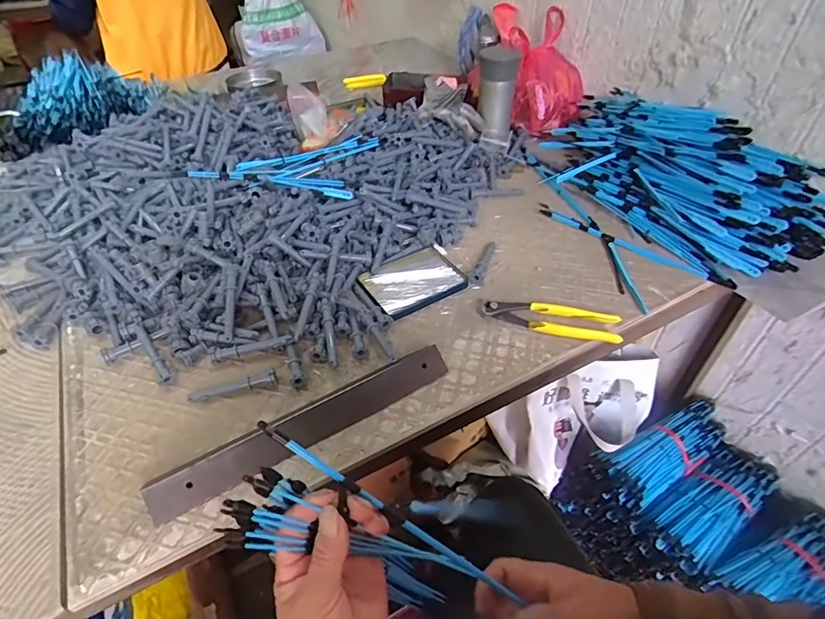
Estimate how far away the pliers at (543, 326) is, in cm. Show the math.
Edge pixels: (480, 310), (621, 335)
Physical size across the view ≈ 17.8 cm
Apparent size = √((621 - 480)² + (335 - 310)²) = 143 px
Focal length ≈ 470 px
Distance from the camera = focal length × physical size / apparent size = 470 × 17.8 / 143 = 58.5 cm
